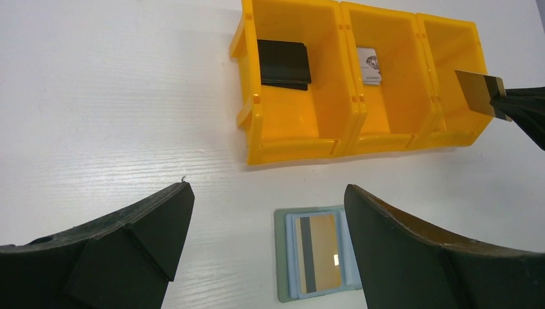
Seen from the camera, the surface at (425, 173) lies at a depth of 42.7 centimetres.
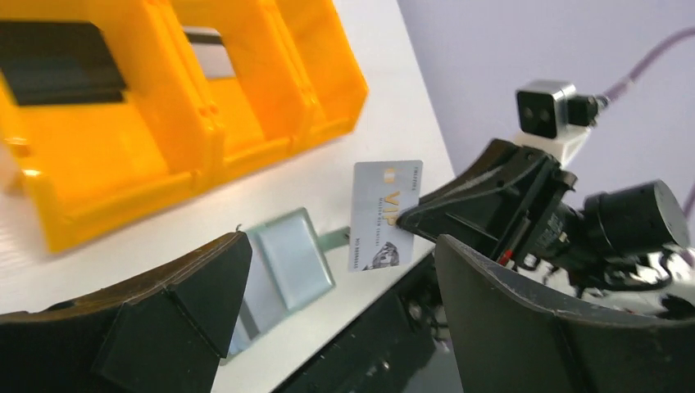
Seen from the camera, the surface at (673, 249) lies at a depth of 27.8 centimetres.
